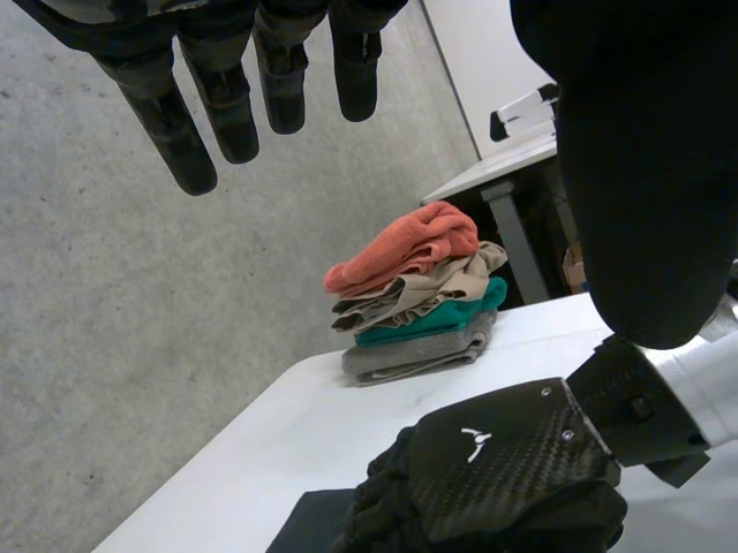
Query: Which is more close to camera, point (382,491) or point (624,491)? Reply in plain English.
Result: Point (382,491) is nearer the lens.
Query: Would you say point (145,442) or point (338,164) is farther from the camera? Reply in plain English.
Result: Point (338,164) is farther.
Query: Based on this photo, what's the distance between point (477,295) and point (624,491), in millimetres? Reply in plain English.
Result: It comes to 309 mm.
